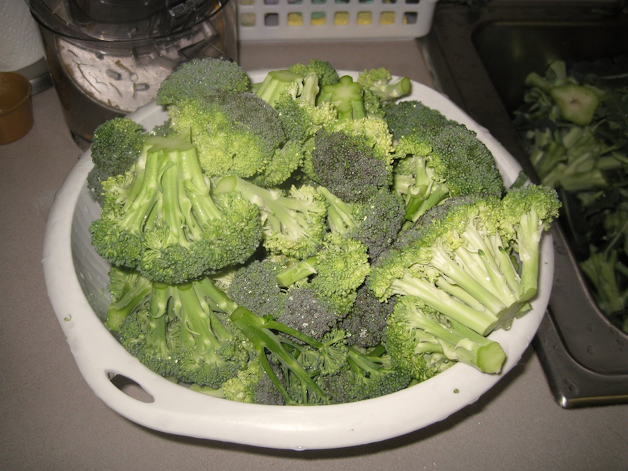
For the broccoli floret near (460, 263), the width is 9 cm.
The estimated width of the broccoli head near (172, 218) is 9 cm.
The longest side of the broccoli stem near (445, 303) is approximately 6 cm.
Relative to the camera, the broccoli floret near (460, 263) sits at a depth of 38 cm.
